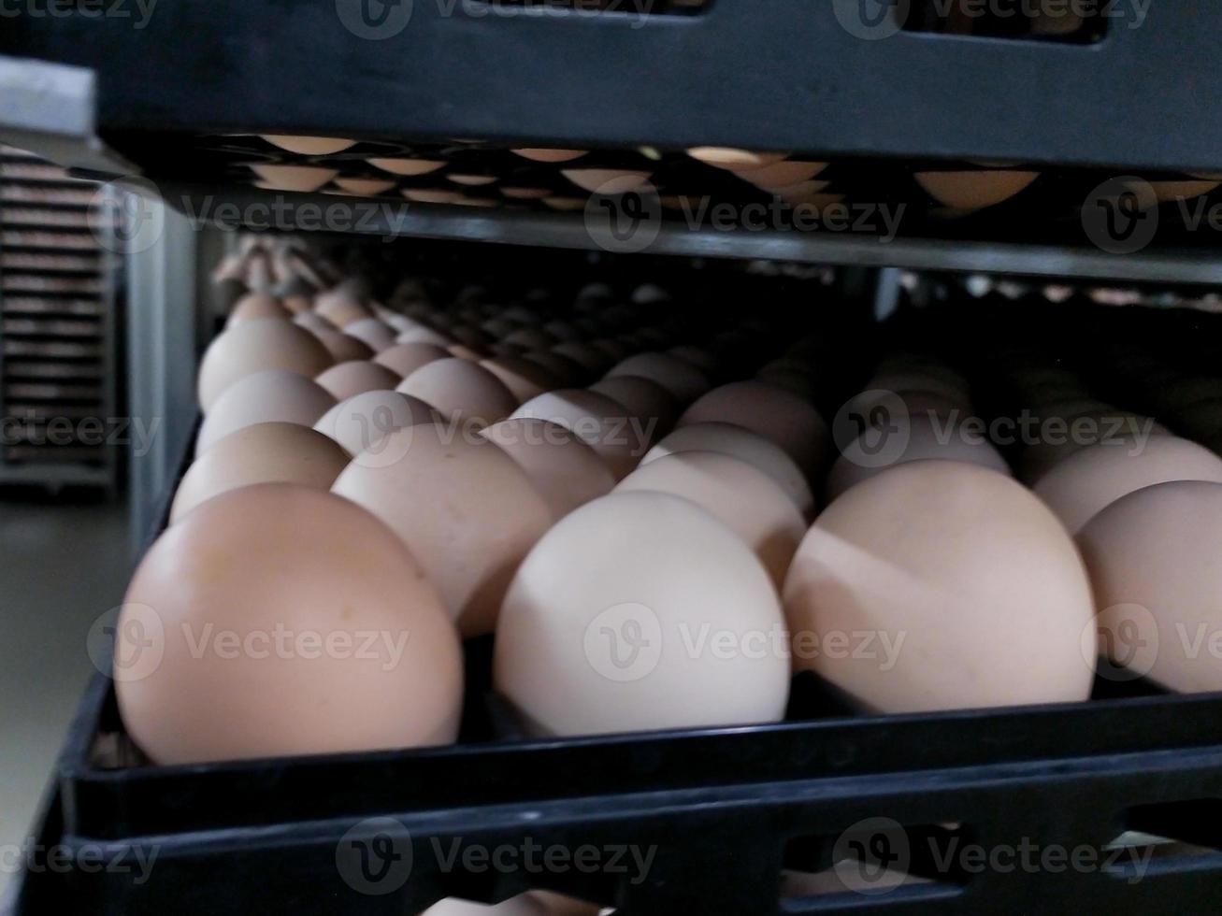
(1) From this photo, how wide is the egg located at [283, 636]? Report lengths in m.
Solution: It measures about 0.045 m.
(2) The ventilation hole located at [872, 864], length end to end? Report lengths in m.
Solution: Estimated 0.024 m.
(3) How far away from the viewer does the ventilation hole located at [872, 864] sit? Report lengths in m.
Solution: About 0.225 m from the camera.
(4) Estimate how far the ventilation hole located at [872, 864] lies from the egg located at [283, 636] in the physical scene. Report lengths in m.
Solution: My estimate is 0.085 m.
